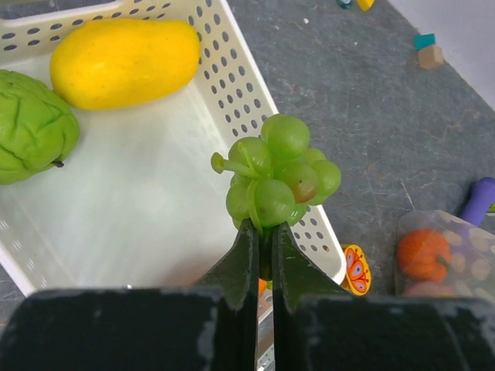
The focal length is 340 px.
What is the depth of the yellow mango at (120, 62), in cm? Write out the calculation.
Real size ≈ 10.9 cm
Edges: (50, 69), (200, 55)
Size in the image = √((200 - 50)² + (69 - 55)²) = 151 px
Depth = focal length · real size / size in the image = 340 · 10.9 / 151 = 24.5 cm
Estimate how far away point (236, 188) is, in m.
0.14
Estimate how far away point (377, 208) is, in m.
0.48
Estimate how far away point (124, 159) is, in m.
0.28
